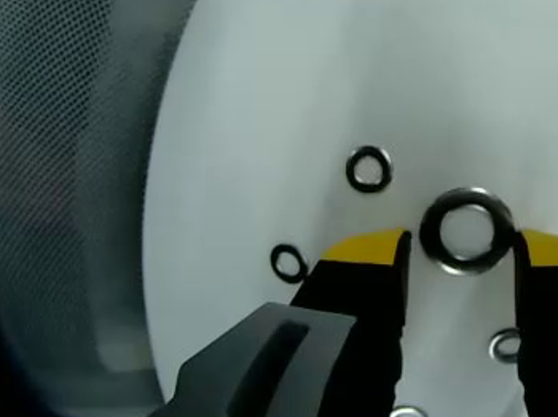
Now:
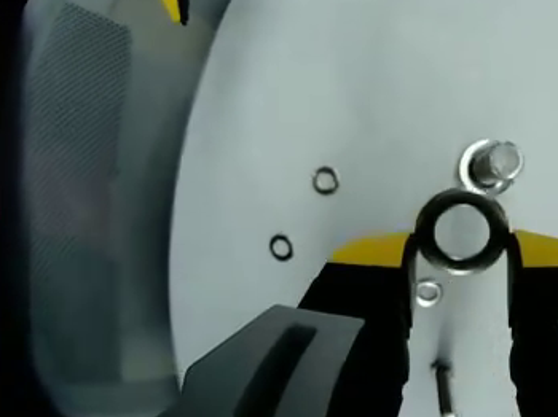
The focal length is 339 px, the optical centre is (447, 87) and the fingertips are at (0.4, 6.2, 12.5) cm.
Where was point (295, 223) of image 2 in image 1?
[308, 230]
